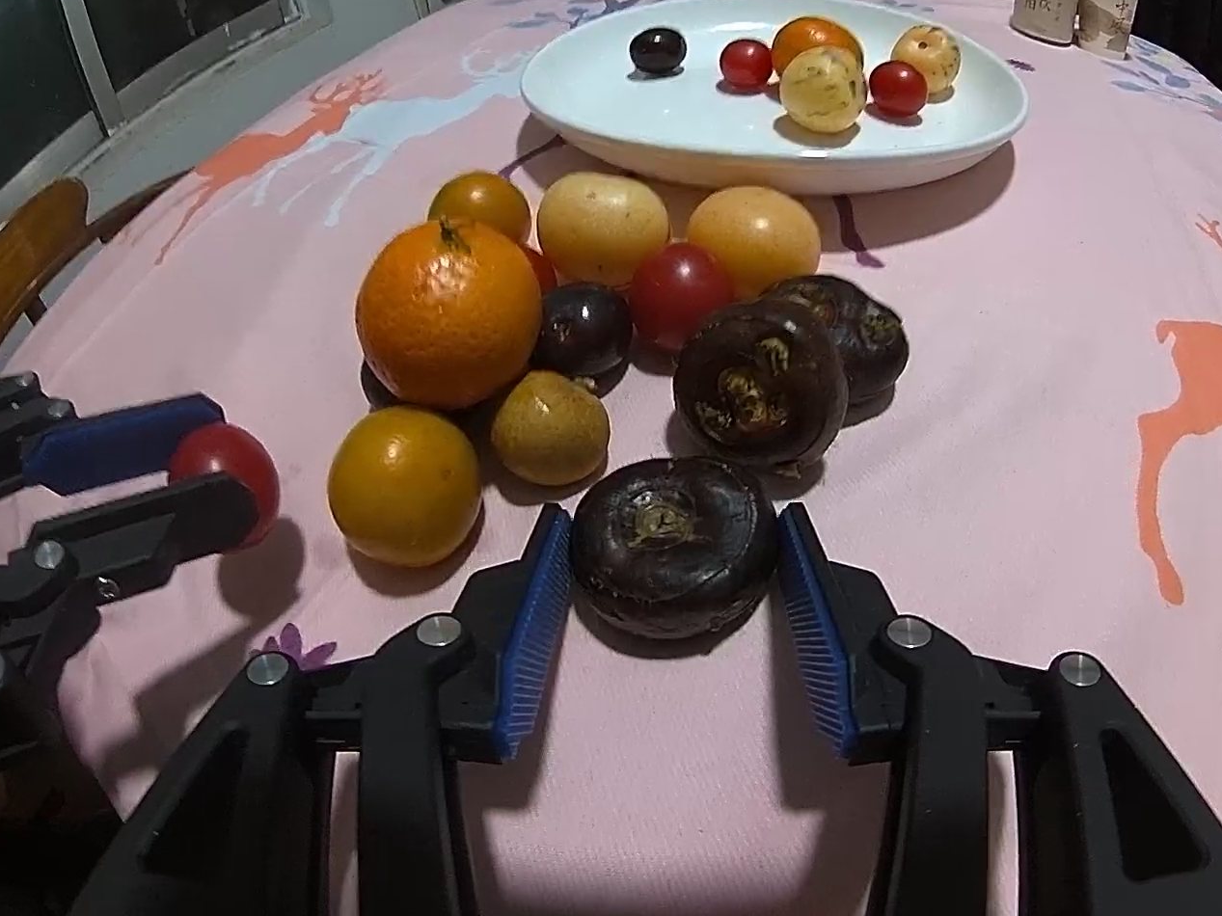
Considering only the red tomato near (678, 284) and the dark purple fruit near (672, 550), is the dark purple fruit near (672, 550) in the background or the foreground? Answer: The foreground
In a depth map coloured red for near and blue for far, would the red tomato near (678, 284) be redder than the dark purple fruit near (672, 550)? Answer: No
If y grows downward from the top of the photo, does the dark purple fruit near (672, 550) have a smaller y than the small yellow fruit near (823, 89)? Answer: No
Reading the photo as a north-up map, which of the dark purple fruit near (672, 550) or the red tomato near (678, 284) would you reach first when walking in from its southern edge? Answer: The dark purple fruit
